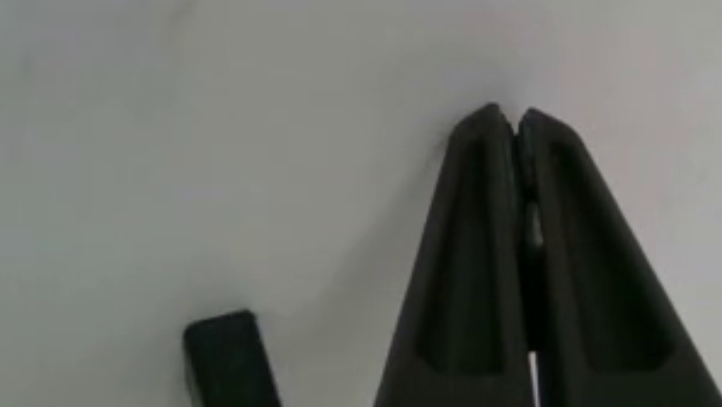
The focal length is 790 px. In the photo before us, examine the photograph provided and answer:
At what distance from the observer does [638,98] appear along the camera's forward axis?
0.129m

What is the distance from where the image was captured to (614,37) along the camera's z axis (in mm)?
117

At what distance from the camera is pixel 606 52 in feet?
0.388

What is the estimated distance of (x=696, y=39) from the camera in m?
0.124

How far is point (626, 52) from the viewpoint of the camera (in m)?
0.120

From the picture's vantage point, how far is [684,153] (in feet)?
0.477

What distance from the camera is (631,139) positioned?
136mm
